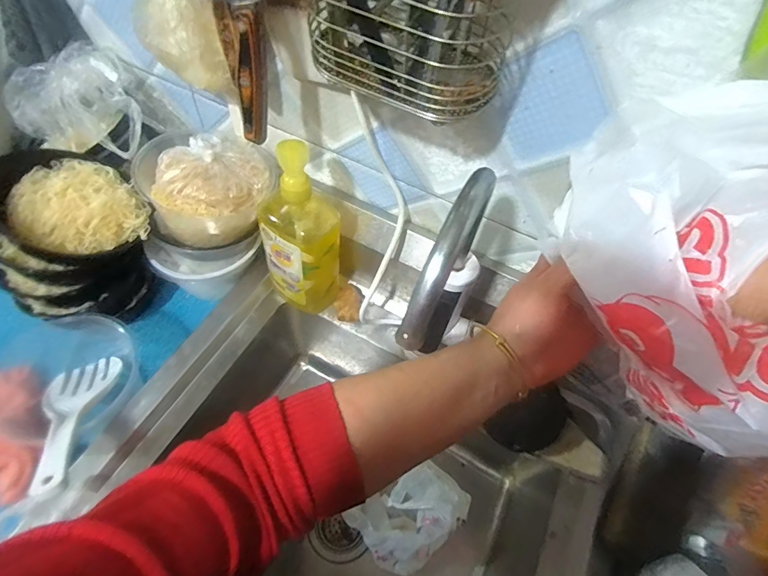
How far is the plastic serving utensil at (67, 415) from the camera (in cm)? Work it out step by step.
Edges: (107, 357), (31, 498)
Actual size ≈ 18.9 cm
Apparent size = sqrt((107 - 31)^2 + (498 - 357)^2) = 160 px
Focal length ≈ 420 px
Distance = focal length * actual size / apparent size = 420 * 18.9 / 160 = 49.6 cm
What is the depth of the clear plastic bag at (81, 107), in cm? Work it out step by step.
Edges: (5, 105), (139, 105)
Actual size ≈ 18.7 cm
Apparent size = 139 - 5 = 134 px
Distance = focal length * actual size / apparent size = 420 * 18.7 / 134 = 58.6 cm
